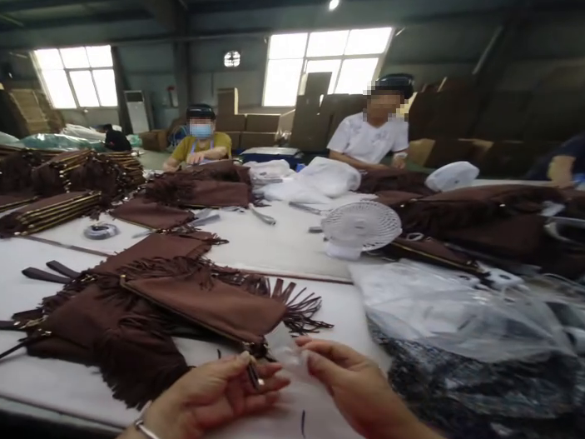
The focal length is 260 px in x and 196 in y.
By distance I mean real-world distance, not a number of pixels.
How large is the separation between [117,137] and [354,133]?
20.508 feet

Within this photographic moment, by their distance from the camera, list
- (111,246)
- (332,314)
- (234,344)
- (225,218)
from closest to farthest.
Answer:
(234,344) < (332,314) < (111,246) < (225,218)

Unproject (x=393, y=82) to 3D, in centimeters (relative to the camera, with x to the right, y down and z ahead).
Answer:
(47.0, -91.5, 164.9)

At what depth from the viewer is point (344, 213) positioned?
715 millimetres

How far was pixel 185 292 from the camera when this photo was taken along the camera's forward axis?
434 millimetres

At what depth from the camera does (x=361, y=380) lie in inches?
11.15

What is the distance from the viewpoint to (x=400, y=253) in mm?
819

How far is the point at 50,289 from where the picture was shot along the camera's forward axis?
0.431m

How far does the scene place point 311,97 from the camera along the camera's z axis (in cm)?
645.7

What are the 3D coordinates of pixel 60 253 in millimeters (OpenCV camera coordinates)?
(-633, 117, 564)

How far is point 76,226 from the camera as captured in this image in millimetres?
734

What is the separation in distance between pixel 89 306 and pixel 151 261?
18.5 cm

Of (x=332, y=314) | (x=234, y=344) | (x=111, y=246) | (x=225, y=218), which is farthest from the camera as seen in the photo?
(x=225, y=218)

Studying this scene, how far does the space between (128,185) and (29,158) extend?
0.566m

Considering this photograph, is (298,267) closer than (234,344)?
No

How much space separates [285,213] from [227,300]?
2.134 feet

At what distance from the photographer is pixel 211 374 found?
280 millimetres

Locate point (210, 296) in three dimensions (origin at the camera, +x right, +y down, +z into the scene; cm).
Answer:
(-14.5, 18.8, 43.6)

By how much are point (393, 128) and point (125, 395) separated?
1.975 metres

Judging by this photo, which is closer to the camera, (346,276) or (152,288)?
(152,288)

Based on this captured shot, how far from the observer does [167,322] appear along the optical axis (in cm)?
37.5

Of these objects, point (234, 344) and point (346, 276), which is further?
point (346, 276)

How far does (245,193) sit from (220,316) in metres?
0.785
